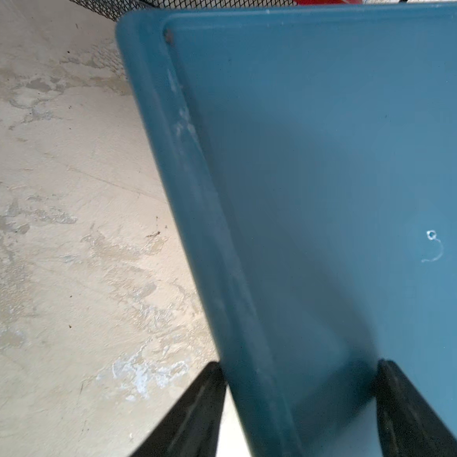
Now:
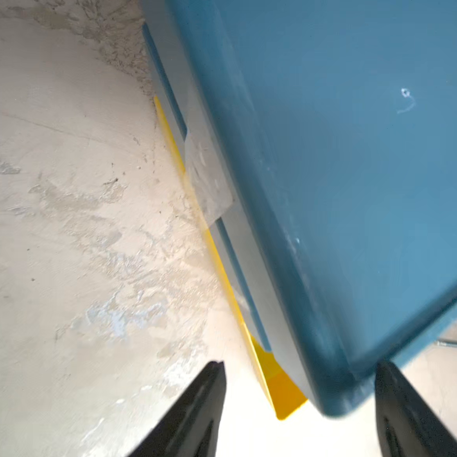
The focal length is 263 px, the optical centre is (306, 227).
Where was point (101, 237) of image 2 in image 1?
[137, 288]
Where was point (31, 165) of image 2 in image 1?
[86, 216]
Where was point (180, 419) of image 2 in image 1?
on the gripper
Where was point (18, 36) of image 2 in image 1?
[94, 100]
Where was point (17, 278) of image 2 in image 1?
[56, 324]
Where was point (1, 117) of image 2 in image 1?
[68, 172]
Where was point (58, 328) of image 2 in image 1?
[84, 378]
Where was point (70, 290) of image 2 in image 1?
[102, 340]
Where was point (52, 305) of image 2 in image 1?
[83, 354]
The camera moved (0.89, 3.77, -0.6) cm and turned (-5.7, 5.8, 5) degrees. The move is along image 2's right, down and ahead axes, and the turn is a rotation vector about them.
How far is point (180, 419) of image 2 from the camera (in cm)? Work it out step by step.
Match in image 1: it moves with the camera, so can't triangulate
Depth ≈ 6.5 cm
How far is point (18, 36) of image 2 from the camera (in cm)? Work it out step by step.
Match in image 1: (94, 100)
Lens distortion: small, but non-square pixels can throw off triangulation
Depth ≈ 24.3 cm
